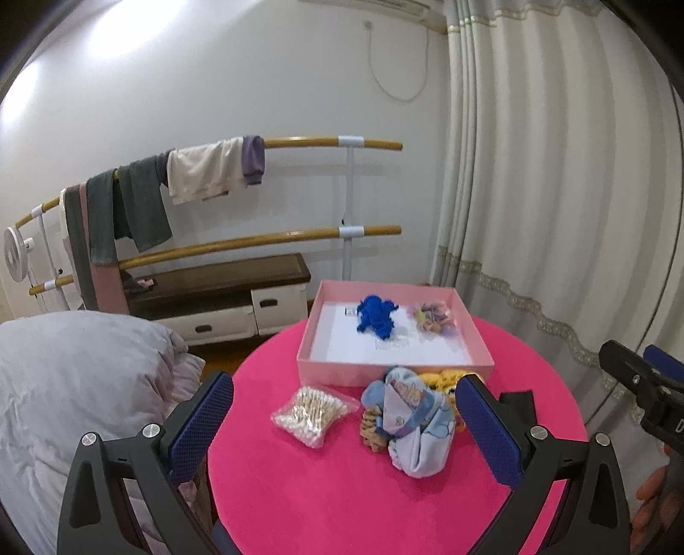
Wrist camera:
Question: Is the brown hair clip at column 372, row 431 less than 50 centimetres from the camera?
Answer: Yes.

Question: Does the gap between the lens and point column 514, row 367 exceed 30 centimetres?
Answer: Yes.

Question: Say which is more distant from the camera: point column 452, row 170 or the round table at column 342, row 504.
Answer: Point column 452, row 170 is further away.

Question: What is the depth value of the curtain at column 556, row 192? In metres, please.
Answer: About 0.848 metres.

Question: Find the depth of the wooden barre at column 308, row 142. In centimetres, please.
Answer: The depth is 119.1 centimetres.

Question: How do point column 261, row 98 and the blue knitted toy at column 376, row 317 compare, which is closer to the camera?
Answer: Should be the blue knitted toy at column 376, row 317.

